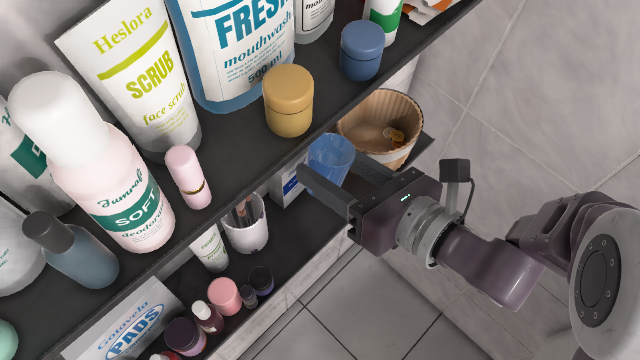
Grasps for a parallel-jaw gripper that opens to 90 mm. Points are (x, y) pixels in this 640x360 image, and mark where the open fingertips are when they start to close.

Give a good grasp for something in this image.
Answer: [[324, 44], [389, 83]]

